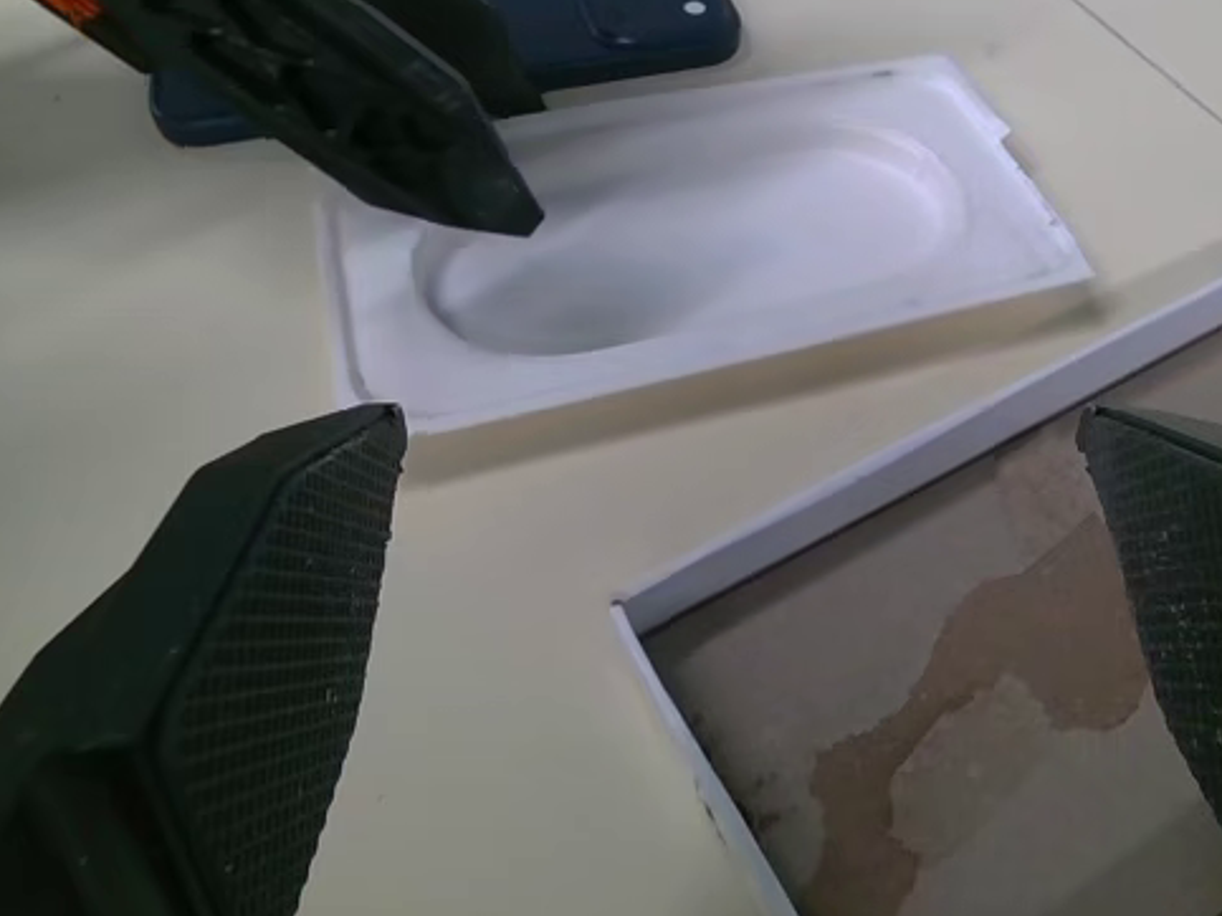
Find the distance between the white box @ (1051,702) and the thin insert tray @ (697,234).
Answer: 5.3in
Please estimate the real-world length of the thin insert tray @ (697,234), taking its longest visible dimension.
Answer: 6.9in
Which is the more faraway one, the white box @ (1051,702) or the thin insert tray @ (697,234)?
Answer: The thin insert tray
